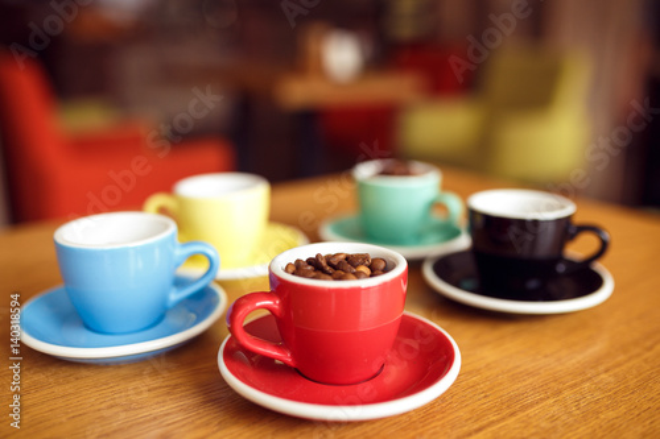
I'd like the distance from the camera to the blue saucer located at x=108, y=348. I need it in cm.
Depth: 49.0 centimeters.

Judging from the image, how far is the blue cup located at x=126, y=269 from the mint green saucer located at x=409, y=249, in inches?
~8.4 inches

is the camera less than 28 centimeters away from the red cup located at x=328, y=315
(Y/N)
N

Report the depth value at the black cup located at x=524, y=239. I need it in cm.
Looks like 55.3 centimeters.

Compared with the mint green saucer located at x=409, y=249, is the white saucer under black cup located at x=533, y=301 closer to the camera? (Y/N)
Y

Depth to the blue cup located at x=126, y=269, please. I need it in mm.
Approximately 500 millimeters.

